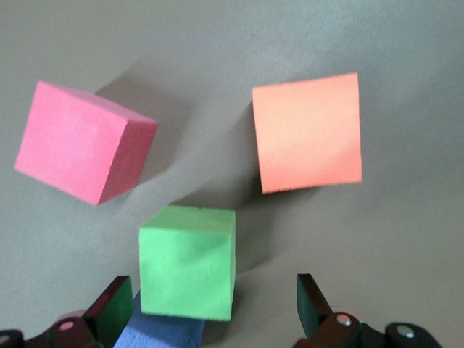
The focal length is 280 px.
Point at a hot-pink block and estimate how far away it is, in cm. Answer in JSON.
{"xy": [85, 145], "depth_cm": 17.1}
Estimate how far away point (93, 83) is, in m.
0.22
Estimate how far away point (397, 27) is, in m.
0.20
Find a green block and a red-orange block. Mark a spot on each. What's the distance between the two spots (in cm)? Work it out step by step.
Green block: pixel (187, 242), depth ~ 17.7 cm
Red-orange block: pixel (307, 119), depth ~ 16.1 cm
Difference in the image plane ~ 10.3 cm
Depth difference = 17.7 - 16.1 = 1.6 cm
Distance = sqrt(difference in the image plane**2 + depth difference**2) = sqrt(10.3**2 + 1.6**2) = 10.4 cm
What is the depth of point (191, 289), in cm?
18.1
